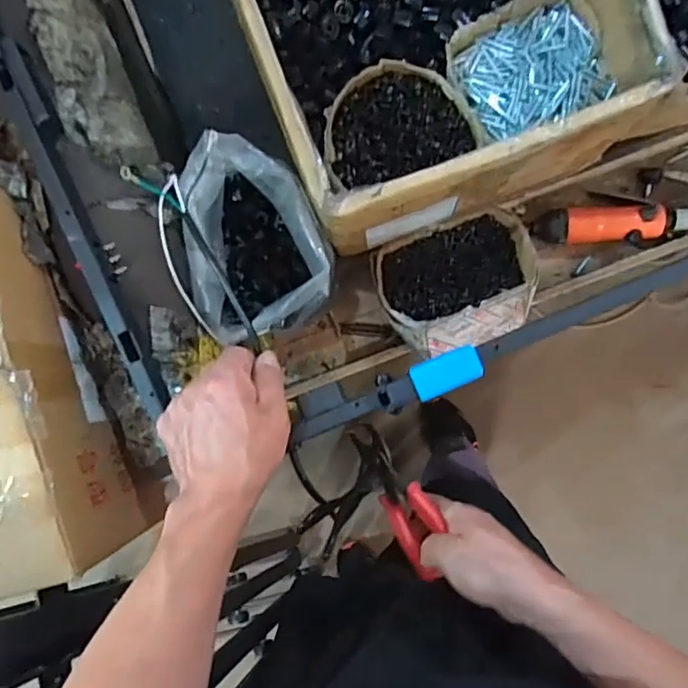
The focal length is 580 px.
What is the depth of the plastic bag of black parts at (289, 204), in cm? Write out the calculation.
Endpoints: (233, 134), (233, 345)
Actual size ~ 21.4 cm
Apparent size = 345 - 134 = 211 px
Distance = focal length * actual size / apparent size = 580 * 21.4 / 211 = 58.8 cm
